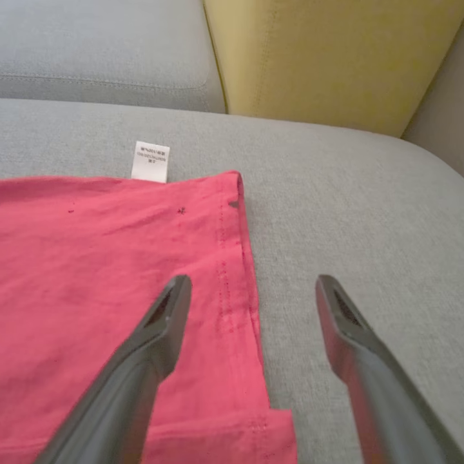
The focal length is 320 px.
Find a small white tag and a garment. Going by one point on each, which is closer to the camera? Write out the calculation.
Small white tag: pixel (149, 169), depth: about 25.8 cm
Garment: pixel (6, 274), depth: about 17.7 cm
Depths: 17.7 < 25.8
Closer to the camera: garment
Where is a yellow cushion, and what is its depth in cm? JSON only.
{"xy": [329, 62], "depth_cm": 45.3}
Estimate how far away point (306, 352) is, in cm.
18.5
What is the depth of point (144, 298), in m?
0.179
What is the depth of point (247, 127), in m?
0.366
